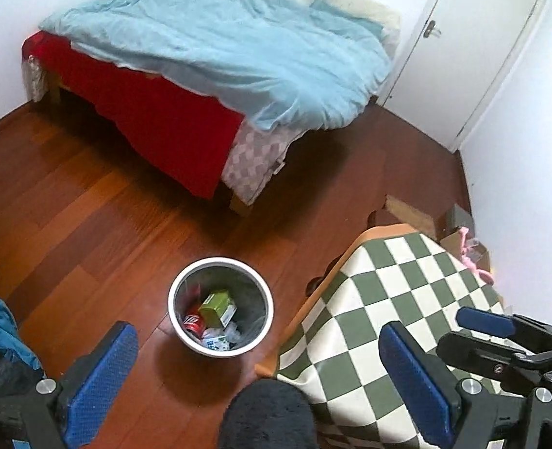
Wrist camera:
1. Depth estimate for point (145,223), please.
107.2 cm.
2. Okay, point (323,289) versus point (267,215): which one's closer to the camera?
Point (323,289).
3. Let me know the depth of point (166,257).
101.0 cm.
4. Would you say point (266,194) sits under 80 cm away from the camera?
No.
